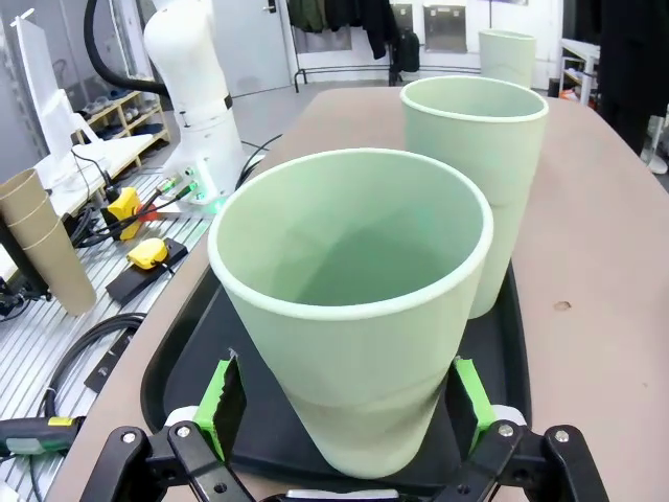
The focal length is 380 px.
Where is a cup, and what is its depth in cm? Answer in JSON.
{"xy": [347, 255], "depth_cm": 17.2}
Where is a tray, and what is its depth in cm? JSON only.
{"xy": [275, 449], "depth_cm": 21.3}
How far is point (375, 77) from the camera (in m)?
3.71
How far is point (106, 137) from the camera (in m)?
2.49
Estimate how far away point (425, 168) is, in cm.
13.5
